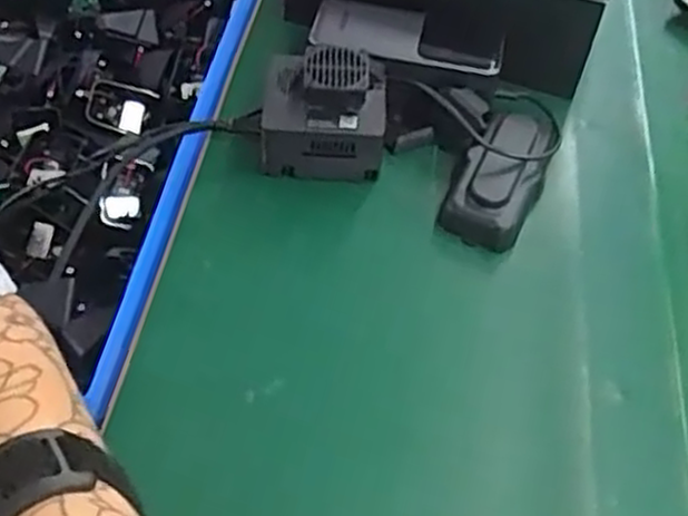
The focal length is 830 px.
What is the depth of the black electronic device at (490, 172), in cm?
53.1
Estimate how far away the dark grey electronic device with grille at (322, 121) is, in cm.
54.4
